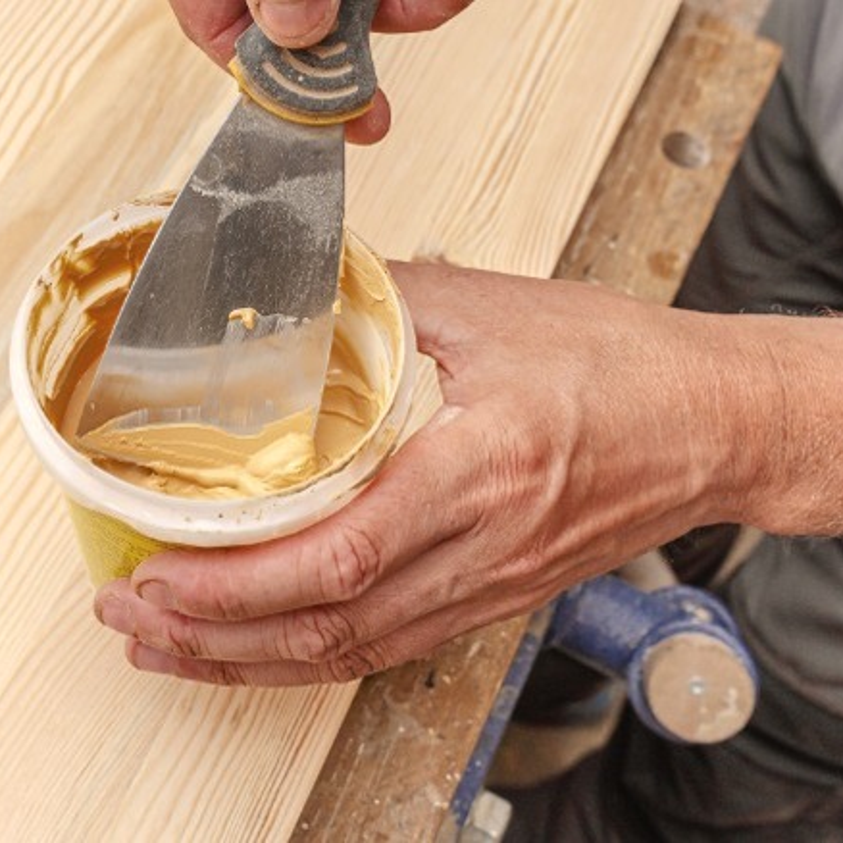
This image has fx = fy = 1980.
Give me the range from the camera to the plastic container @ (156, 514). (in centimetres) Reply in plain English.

The distance between the lens and the plastic container @ (156, 514) is 49.2 cm.

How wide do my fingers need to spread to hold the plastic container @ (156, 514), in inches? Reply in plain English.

For the plastic container @ (156, 514), the width is 4.1 in.

